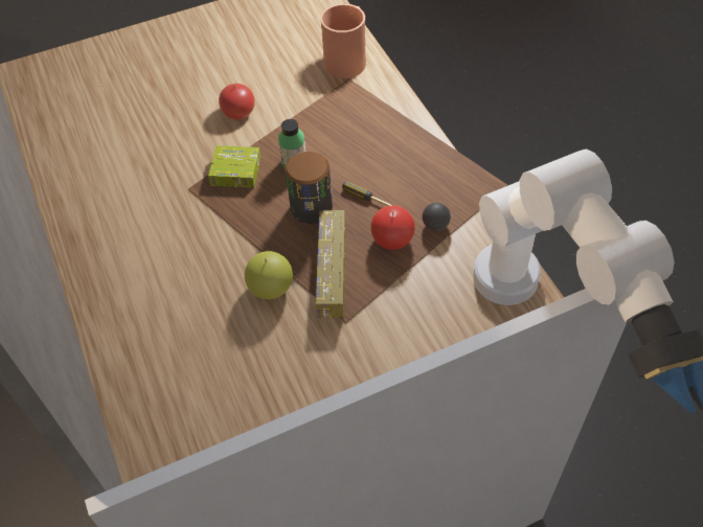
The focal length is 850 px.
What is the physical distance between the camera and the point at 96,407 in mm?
1249

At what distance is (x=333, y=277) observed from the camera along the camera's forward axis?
135.3cm

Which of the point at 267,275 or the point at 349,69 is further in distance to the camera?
the point at 349,69

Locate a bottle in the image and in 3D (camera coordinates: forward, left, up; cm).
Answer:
(290, 140), at (148.6, 10.7, 21.5)

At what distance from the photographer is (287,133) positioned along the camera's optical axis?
1.477 m

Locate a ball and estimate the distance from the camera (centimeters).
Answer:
(436, 216), 141.7 centimeters

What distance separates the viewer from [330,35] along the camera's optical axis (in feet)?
5.302

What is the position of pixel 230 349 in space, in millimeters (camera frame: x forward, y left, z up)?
(1331, 189, -135)

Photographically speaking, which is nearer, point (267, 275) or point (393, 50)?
point (267, 275)

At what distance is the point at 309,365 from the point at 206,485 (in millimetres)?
312

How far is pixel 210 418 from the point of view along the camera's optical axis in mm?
1262

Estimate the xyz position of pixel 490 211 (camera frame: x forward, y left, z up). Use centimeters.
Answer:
(123.8, -20.3, 7.6)

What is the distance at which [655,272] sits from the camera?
103.9cm

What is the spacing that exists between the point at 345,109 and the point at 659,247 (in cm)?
76.8

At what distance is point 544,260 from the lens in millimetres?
2316

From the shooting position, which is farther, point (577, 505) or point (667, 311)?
point (577, 505)

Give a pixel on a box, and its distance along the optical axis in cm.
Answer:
[331, 265], 136.8 cm

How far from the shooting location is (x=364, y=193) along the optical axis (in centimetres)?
148.7

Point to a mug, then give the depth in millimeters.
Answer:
(343, 45), 1626 millimeters

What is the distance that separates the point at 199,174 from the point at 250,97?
0.179m

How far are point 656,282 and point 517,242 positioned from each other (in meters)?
0.268
